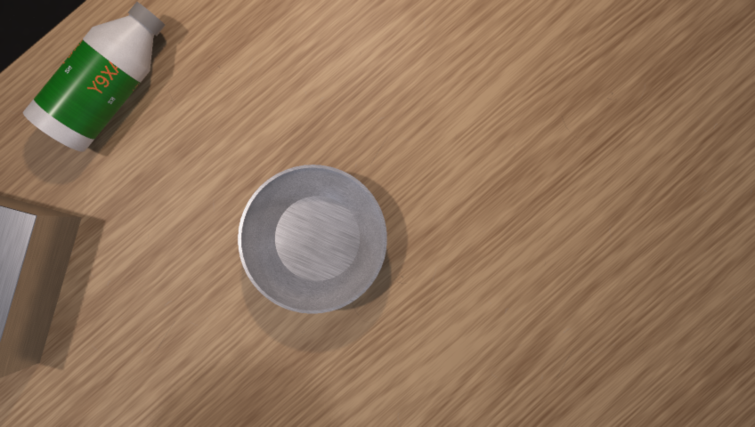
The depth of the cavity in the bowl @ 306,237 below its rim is 3.8cm.
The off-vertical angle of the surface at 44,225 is 0 degrees.
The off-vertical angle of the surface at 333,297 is 30 degrees.
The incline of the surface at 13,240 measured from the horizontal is 0 degrees.
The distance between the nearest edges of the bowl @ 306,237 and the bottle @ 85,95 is 15.2cm.
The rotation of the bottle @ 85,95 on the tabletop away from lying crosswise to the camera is 52 degrees.
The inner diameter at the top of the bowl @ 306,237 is 12.6cm.
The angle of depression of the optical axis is 88 degrees.
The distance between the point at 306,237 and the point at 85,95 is 22.9cm.
